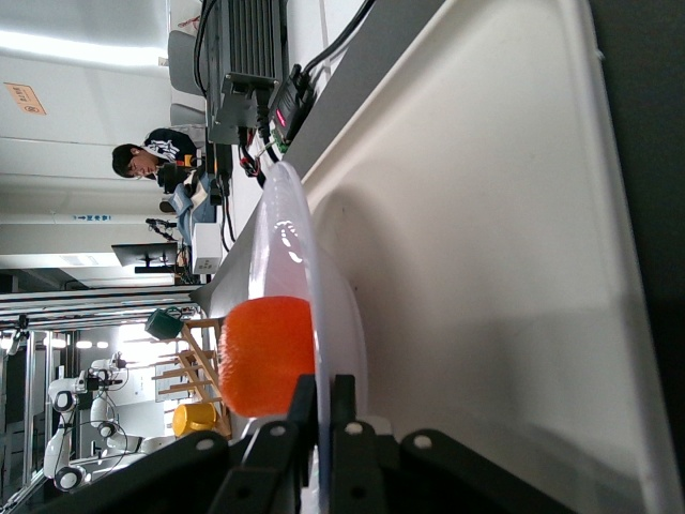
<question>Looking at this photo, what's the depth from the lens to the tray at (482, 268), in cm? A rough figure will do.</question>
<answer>14</answer>
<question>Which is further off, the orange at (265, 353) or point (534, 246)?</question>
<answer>orange at (265, 353)</answer>
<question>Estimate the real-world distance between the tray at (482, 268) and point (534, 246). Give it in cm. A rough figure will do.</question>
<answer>2</answer>
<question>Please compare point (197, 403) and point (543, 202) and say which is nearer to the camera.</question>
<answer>point (543, 202)</answer>
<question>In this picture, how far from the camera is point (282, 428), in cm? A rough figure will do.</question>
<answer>12</answer>
